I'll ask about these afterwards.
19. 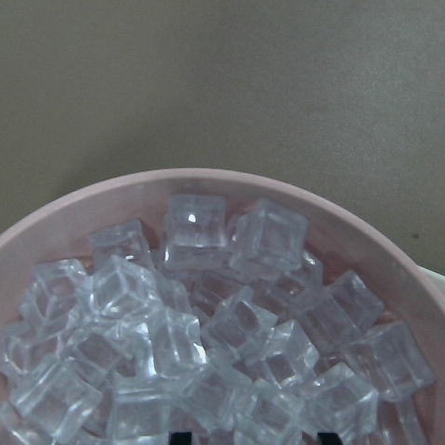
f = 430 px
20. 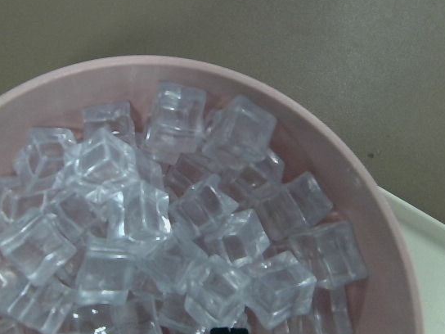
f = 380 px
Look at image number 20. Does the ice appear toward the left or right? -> right
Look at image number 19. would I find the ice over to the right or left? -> right
